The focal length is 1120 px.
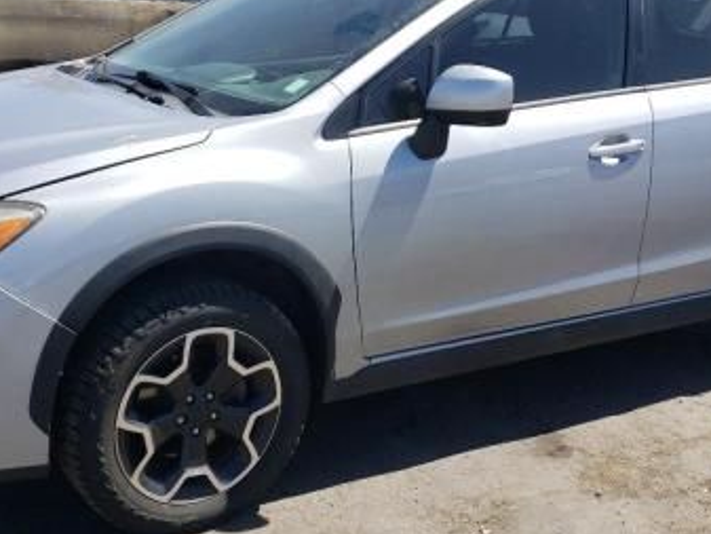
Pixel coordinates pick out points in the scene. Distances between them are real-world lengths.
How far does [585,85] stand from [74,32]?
345 centimetres

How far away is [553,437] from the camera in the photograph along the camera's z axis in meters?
4.01

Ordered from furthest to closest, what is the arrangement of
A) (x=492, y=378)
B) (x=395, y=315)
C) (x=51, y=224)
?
1. (x=492, y=378)
2. (x=395, y=315)
3. (x=51, y=224)

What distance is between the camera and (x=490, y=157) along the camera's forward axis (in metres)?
3.49

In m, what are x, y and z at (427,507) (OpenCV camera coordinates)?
(0.22, 0.74, 3.48)

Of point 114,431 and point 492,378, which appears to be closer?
point 114,431

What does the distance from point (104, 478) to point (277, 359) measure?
1.91ft

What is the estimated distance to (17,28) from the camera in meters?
6.05

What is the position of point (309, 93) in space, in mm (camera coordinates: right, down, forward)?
(-137, -511, 3309)

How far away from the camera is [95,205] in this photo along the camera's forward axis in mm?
2870

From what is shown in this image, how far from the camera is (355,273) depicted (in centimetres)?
329

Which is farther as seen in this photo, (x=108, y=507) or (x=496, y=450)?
(x=496, y=450)

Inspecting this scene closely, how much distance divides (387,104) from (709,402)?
6.35 ft

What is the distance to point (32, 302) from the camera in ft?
9.14

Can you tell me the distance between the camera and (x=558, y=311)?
151 inches

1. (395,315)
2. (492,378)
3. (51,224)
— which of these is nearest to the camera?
(51,224)

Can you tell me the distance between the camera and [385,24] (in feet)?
11.7

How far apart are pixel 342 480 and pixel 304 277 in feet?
2.65

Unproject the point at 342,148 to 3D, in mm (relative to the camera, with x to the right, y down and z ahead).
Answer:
(-37, -344, 3265)

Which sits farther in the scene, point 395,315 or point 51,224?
point 395,315

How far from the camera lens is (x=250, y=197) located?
308 centimetres

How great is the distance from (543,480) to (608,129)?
1.18 m

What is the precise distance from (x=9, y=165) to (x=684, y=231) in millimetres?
2363
